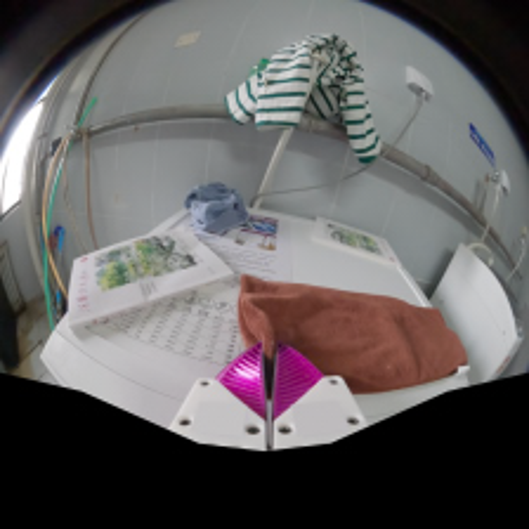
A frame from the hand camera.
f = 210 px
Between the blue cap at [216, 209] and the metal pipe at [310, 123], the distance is 0.30 m.
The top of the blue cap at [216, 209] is 0.06 m above the work surface.
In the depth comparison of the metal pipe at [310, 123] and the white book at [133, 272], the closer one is the white book.
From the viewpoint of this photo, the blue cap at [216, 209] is 0.42 m away.
